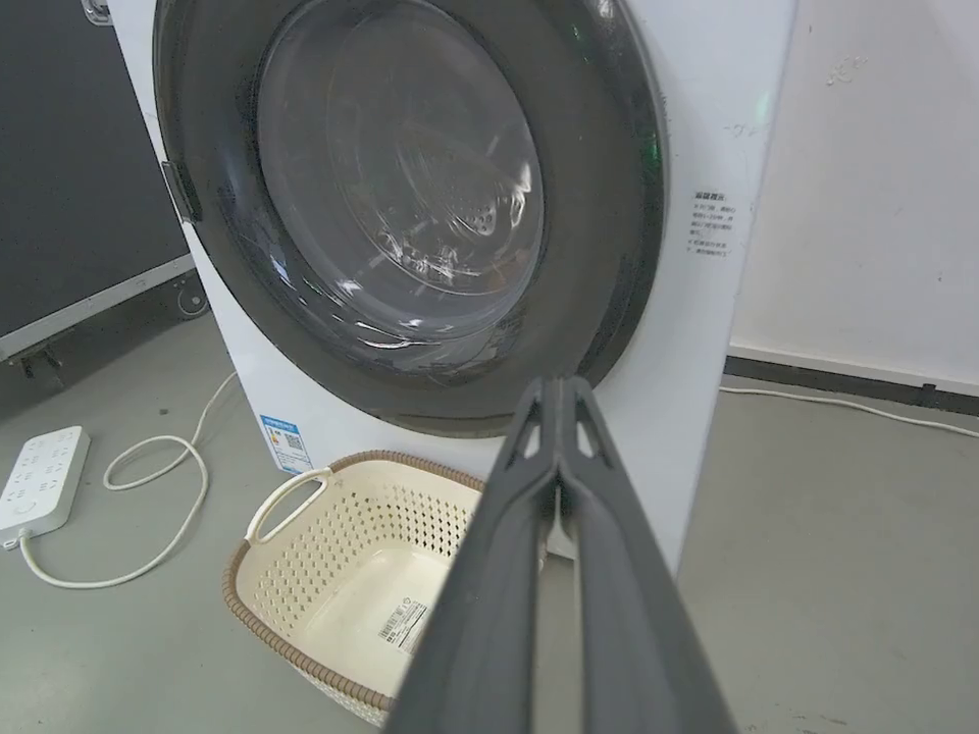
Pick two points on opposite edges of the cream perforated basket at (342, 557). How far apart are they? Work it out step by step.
True span ≈ 25.8 cm
Edges: (296, 668), (388, 451)
Span in the image = sqrt((388 - 296)^2 + (668 - 451)^2) = 236 px
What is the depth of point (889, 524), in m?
0.712
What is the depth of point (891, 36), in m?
0.671
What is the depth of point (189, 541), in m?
0.704
